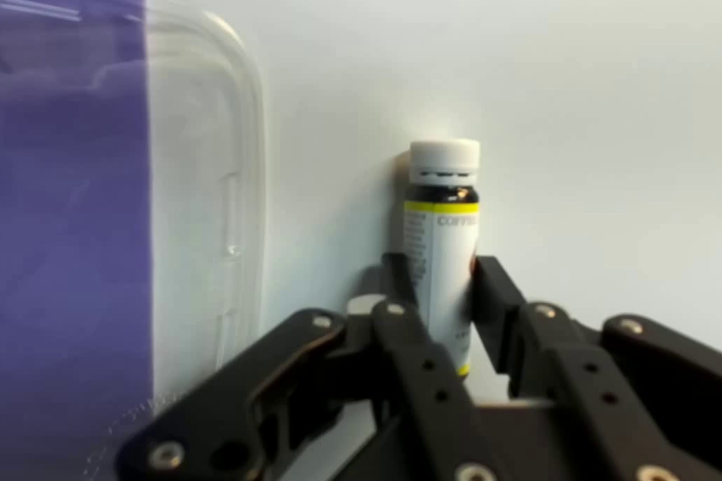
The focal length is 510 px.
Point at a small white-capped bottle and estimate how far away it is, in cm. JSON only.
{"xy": [444, 255], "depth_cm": 15.8}
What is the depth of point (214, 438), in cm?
8.4
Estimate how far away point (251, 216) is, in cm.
17.6
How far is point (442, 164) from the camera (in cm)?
15.8
